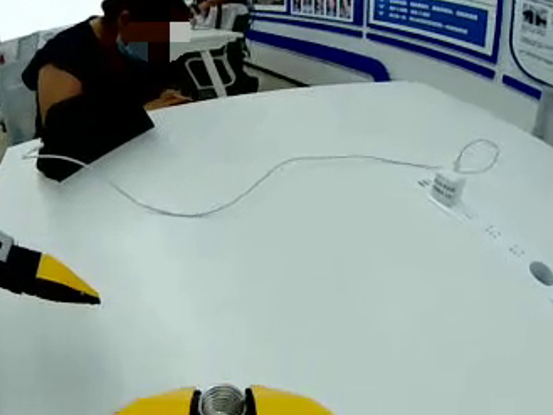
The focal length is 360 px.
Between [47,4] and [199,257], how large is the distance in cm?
450.1

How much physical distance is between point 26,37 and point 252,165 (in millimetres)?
2853

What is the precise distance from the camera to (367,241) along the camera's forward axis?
1.199 ft

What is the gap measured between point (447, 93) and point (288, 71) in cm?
213.1

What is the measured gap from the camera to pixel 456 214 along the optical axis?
41.6 centimetres

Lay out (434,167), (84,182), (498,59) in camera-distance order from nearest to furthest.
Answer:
(84,182) < (434,167) < (498,59)

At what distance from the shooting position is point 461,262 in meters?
0.340

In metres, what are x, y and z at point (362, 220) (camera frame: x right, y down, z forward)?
(0.098, 0.015, 0.395)

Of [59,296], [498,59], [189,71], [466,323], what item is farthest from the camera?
[189,71]

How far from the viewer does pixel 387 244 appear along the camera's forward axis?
1.185 feet

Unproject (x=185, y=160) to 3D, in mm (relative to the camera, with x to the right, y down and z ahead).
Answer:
(-132, -70, 507)

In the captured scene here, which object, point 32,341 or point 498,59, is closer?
point 32,341

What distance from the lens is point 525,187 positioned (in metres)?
0.502

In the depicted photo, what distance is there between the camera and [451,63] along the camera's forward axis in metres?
2.038

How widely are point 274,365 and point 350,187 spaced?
0.902 feet

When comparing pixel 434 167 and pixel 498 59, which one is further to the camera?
pixel 498 59

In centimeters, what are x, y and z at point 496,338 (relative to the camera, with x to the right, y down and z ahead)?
(20.1, 11.2, 25.7)

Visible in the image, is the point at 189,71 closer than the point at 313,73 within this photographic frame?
Yes

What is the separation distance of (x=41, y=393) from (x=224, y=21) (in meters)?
2.638

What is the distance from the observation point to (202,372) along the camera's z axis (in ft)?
0.753

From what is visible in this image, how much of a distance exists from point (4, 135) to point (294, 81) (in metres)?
3.181

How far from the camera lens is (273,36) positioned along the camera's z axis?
151.48 inches

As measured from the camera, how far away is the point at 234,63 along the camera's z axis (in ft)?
7.934
